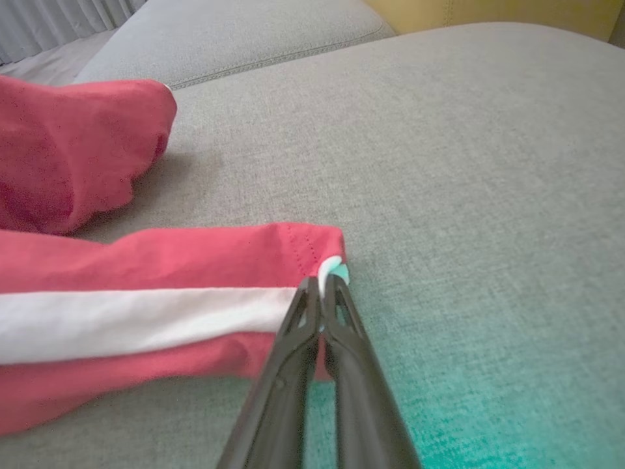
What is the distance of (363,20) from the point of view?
1.667ft

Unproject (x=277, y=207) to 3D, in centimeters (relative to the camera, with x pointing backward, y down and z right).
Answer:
(-15.3, -1.3, -1.7)

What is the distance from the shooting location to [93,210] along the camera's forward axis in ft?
0.50

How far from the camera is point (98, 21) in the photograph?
287.6 centimetres

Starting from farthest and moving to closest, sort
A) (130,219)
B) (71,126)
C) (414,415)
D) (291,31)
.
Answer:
(291,31)
(130,219)
(71,126)
(414,415)

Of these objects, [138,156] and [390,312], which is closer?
[390,312]

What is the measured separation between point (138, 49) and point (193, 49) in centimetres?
10.3

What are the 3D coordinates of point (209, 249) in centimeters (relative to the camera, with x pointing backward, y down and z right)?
(-11.4, 0.5, -3.6)

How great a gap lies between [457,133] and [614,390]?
5.31 inches

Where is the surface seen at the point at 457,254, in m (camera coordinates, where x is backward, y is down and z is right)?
(-0.122, 0.008, 0.056)

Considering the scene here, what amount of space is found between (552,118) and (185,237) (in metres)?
0.20

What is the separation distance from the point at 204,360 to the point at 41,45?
4012 millimetres

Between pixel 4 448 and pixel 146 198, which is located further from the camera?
pixel 146 198

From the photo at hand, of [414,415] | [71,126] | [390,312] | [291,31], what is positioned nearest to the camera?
[414,415]

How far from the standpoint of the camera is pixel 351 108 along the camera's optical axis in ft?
0.70

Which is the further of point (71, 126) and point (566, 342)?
point (71, 126)

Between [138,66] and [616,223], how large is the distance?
585 millimetres

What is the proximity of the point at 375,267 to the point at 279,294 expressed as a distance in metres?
0.04

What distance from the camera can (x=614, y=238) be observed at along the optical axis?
11.7 centimetres

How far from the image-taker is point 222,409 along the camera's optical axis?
0.10 meters

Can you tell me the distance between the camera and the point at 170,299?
10.1 centimetres

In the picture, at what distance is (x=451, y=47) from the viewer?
280 millimetres

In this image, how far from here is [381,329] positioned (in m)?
0.11
